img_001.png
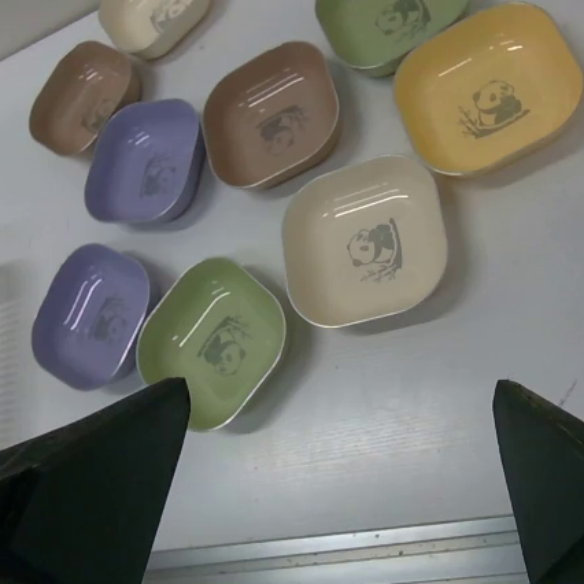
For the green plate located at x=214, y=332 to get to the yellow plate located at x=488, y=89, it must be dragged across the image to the right.
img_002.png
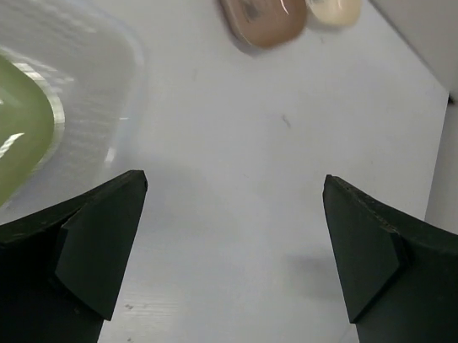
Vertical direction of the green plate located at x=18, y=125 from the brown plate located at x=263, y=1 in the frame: down
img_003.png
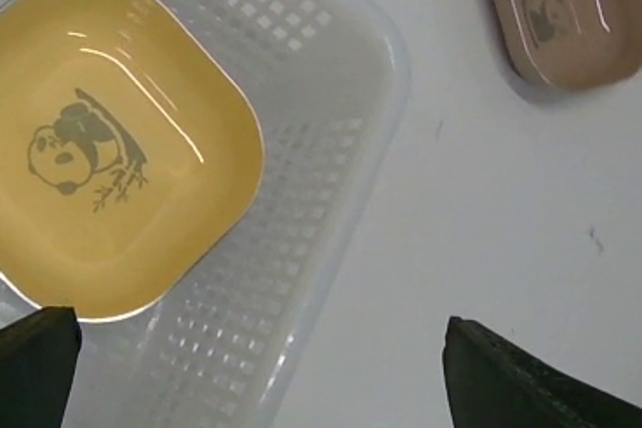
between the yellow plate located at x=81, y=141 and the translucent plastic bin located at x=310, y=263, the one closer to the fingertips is the translucent plastic bin.
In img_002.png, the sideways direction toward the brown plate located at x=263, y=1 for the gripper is right.
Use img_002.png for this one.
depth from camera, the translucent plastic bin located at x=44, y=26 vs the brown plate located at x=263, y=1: closer
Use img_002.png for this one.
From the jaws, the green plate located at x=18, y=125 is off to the left as seen in the photo.
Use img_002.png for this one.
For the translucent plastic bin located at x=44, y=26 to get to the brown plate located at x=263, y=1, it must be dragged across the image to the right.
